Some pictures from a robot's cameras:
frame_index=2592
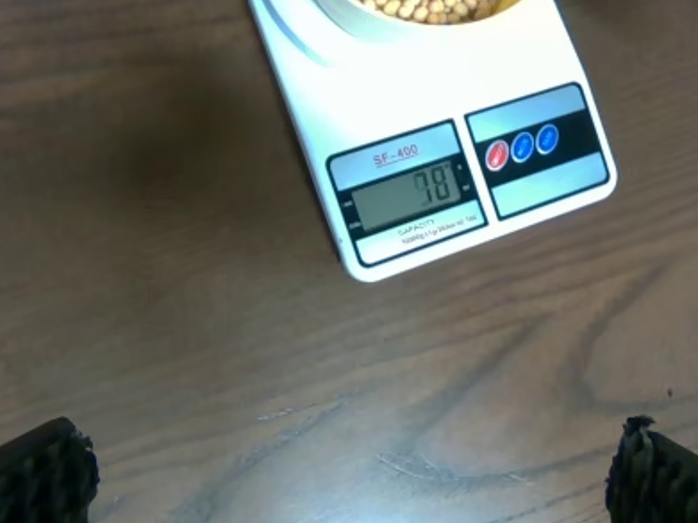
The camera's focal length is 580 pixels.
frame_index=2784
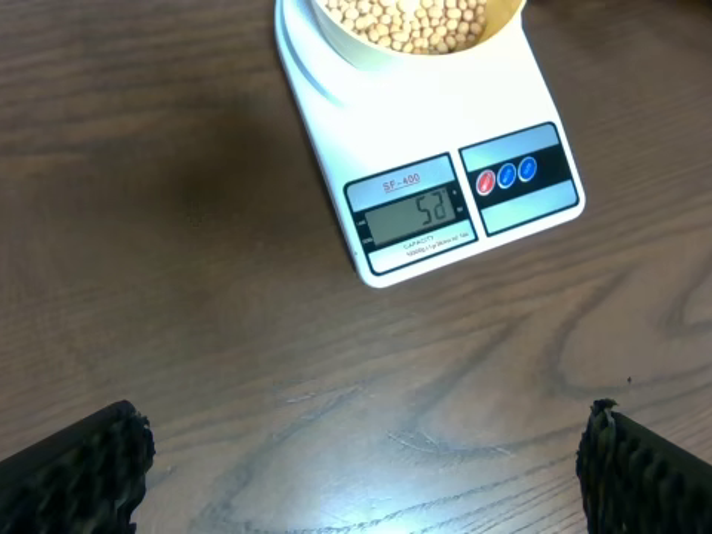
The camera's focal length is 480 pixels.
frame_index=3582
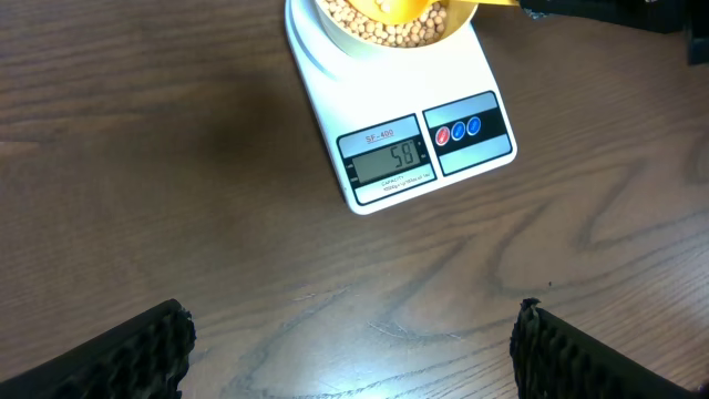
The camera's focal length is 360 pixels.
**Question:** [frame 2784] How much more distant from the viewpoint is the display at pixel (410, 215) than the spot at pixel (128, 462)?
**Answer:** 181 millimetres.

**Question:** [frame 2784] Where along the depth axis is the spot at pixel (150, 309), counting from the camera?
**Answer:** 268 millimetres.

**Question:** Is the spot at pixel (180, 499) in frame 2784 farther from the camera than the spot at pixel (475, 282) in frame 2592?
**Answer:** No.

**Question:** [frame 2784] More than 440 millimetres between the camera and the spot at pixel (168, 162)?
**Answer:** No.

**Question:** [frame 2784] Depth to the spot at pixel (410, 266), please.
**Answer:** 274 millimetres.

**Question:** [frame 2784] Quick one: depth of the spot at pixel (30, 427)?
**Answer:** 251 millimetres.

